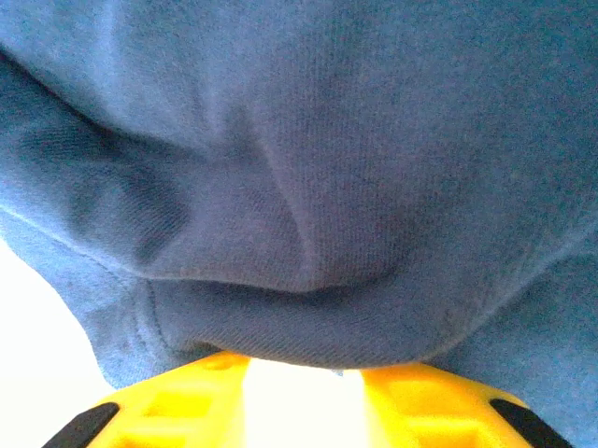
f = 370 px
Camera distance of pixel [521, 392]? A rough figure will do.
around 8 cm
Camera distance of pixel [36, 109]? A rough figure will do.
around 8 cm
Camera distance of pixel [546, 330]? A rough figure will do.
around 7 cm
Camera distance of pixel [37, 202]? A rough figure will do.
around 8 cm
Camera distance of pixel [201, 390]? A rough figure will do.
around 7 cm
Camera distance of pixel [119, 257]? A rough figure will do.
around 8 cm
